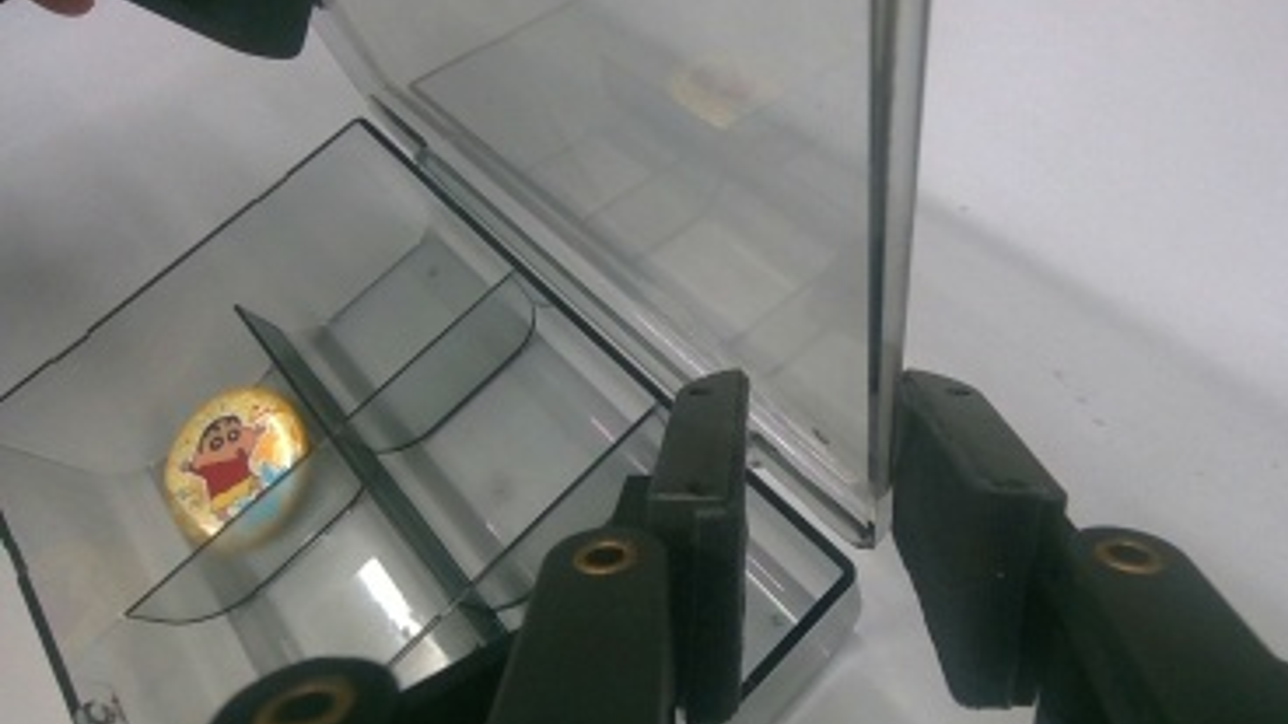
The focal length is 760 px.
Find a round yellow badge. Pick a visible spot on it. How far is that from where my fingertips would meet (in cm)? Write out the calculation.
Where the fingertips would meet: at (801, 428), depth ≈ 11.2 cm
Round yellow badge: at (239, 445), depth ≈ 20.6 cm
Forward = object depth - fingertip depth = 20.6 - 11.2 = 9.4 cm
Right of the fingertips ≈ -14.5 cm
Down from the fingertips ≈ 1.0 cm
Total distance = √(forward² + right² + down²) = √(9.4² + (-14.5)² + 1.0²) = 17.3 cm
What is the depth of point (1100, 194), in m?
0.20
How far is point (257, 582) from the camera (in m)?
0.20
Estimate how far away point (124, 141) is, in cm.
30.0
